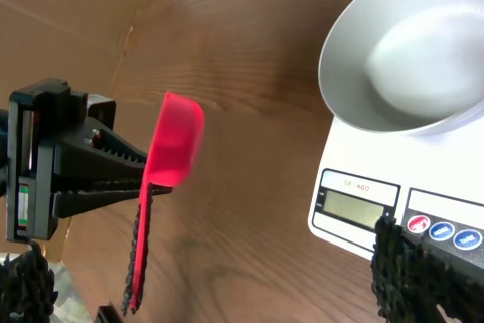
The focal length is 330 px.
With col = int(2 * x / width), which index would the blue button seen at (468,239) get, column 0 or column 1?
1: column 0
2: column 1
2

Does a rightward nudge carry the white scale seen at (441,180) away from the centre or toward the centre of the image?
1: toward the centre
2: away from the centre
2

